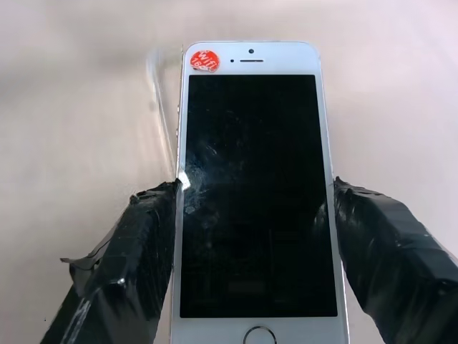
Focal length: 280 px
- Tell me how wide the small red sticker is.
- 1.2 centimetres
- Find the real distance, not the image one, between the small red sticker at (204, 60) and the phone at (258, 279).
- 8.5 centimetres
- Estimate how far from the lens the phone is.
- 8.9 centimetres
